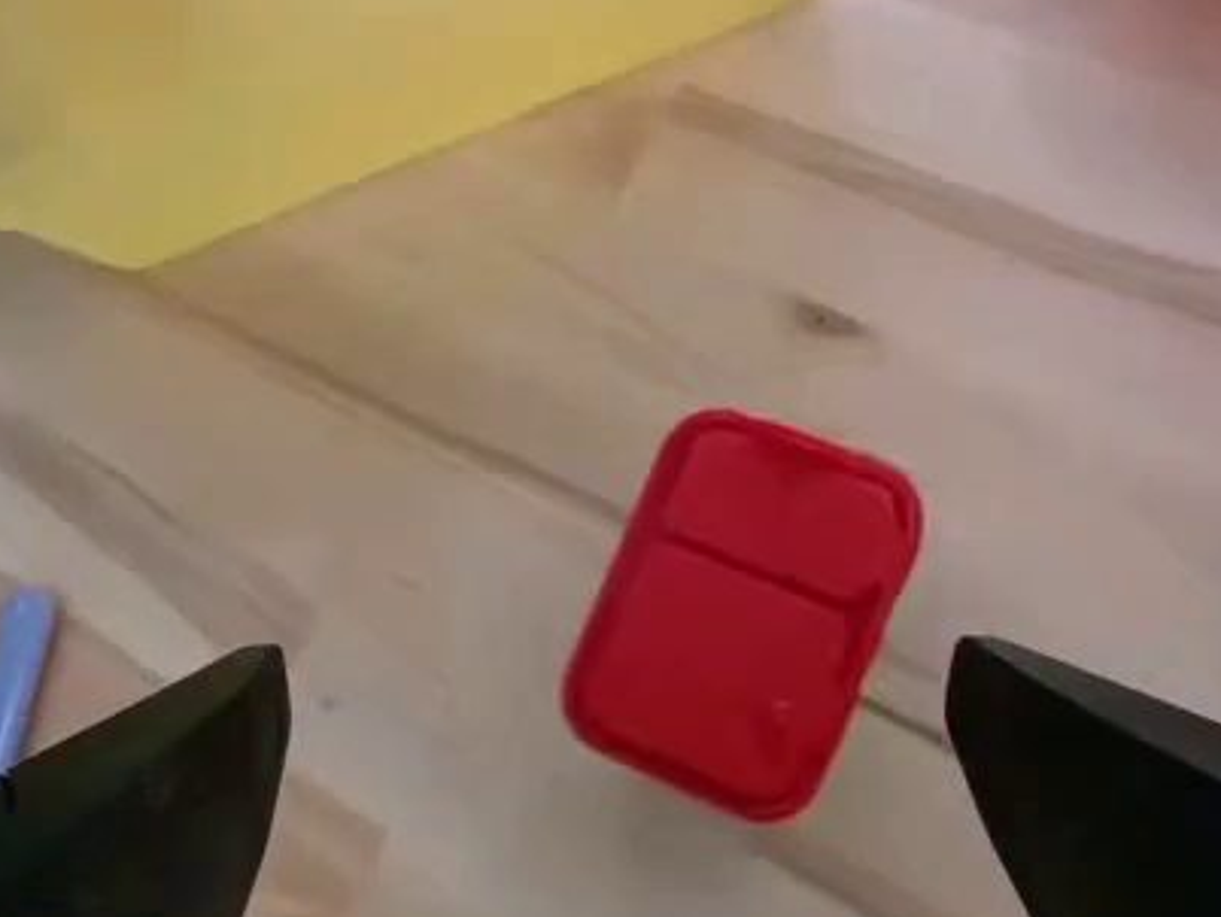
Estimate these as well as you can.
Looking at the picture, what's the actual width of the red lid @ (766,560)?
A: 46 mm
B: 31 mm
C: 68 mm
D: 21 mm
A: 46 mm
